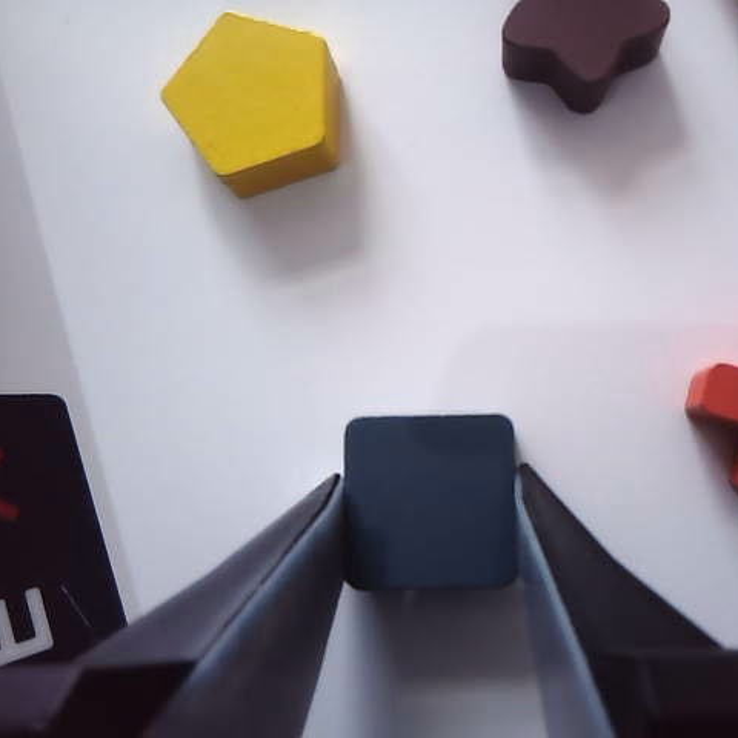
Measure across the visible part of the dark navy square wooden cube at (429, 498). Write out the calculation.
Real size ≈ 2.9 cm
Endpoints: (428, 418), (431, 588)
Size in pixels = √((431 − 428)² + (588 − 418)²) = 170 px
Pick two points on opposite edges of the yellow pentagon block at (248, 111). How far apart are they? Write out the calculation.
Real size ≈ 3.3 cm
Endpoints: (197, 147), (330, 55)
Size in pixels = √((330 − 197)² + (147 − 55)²) = 162 px
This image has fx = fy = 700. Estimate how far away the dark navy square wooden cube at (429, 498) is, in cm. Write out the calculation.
Depth = focal length × real size / size in pixels = 700 × 2.9 / 170 = 11.9 cm
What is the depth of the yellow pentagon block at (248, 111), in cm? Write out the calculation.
Depth = focal length × real size / size in pixels = 700 × 3.3 / 162 = 14.3 cm
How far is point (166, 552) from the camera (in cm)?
14.7
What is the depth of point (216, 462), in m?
0.15
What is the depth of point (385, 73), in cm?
15.5
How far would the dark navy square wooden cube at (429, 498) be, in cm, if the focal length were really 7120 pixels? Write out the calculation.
Depth = focal length × real size / size in pixels = 7120 × 2.9 / 170 = 121.5 cm
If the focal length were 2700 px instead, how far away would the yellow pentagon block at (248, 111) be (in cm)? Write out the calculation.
Depth = focal length × real size / size in pixels = 2700 × 3.3 / 162 = 55.0 cm
